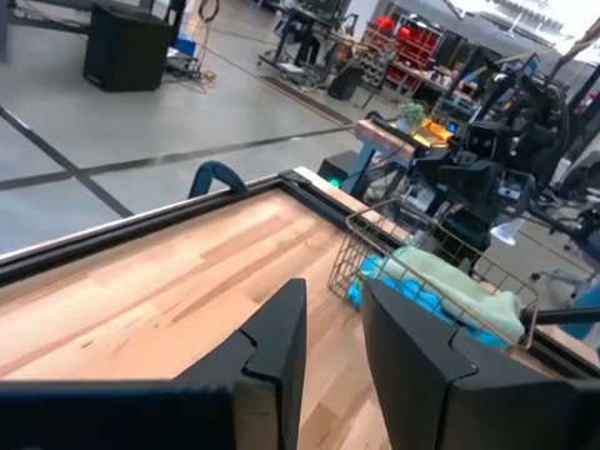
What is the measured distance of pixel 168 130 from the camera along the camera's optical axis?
2.94 metres

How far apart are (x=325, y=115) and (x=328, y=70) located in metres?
0.72

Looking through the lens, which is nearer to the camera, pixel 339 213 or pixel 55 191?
pixel 339 213

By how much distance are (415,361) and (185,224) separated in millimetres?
588

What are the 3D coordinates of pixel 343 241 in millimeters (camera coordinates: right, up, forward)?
(83, -33, 778)

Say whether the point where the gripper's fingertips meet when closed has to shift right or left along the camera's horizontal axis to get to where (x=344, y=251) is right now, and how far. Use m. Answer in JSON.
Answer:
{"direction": "right", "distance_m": 0.071}

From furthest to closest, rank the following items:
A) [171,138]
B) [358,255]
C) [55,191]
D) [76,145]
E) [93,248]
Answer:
[171,138] > [76,145] > [55,191] > [358,255] > [93,248]

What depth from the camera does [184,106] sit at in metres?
3.46

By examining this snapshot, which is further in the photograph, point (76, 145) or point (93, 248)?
point (76, 145)

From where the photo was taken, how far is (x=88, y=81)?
10.155 feet

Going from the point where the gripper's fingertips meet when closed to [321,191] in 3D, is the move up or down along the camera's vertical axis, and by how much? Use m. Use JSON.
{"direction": "up", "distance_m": 0.093}

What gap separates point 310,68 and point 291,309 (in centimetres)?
551.9

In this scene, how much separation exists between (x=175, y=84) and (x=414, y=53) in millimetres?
2801

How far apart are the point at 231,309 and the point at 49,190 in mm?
1765

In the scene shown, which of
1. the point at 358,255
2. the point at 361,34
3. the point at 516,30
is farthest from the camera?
the point at 361,34

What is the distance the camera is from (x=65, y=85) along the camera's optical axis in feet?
9.48

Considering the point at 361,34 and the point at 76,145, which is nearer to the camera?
the point at 76,145

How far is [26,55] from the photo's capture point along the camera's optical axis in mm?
3040

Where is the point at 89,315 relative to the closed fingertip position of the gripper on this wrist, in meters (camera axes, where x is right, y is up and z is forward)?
(-0.231, -0.075, 0.312)

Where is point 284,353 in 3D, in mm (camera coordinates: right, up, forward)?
(-3, -21, 65)

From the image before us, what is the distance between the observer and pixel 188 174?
2.53 m

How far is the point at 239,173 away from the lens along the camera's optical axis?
2837 millimetres

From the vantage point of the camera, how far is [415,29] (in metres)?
4.72

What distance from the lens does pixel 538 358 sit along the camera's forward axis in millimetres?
707

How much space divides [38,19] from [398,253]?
3465 millimetres

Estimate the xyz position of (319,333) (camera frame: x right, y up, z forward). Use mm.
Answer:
(26, -145, 541)

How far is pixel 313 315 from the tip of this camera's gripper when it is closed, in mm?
468
